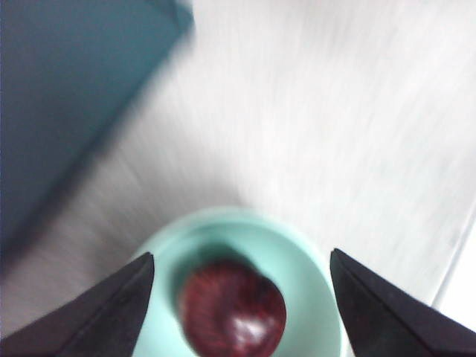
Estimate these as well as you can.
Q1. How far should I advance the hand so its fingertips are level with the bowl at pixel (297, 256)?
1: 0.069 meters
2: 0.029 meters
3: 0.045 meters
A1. 1

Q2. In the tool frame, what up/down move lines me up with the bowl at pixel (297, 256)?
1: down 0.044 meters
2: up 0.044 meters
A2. 1

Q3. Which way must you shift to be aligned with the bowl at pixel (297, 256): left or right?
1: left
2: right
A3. 2

